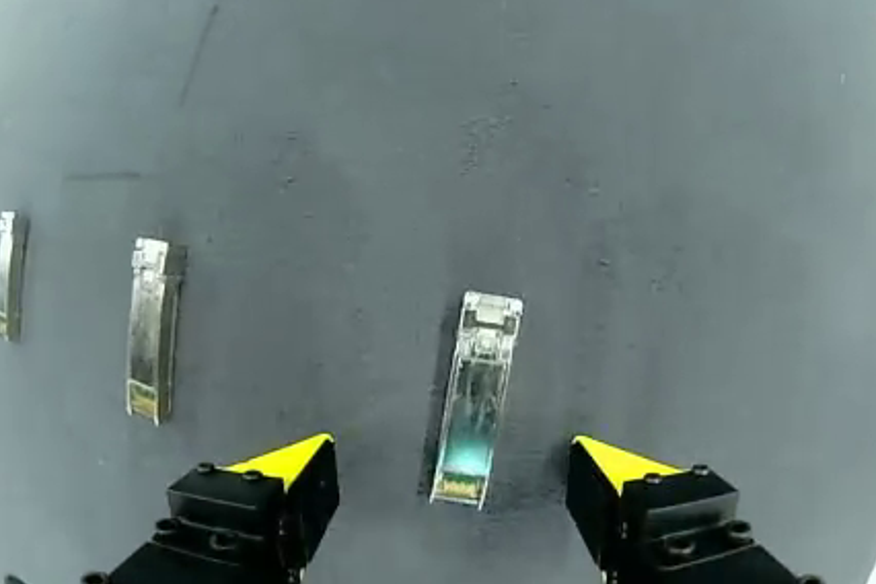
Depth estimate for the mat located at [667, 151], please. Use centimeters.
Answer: 11.5cm
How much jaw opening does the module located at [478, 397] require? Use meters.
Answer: 0.016m
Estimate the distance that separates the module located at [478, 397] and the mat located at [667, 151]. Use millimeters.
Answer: 90mm
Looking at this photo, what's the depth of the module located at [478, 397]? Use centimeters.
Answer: 11.1cm
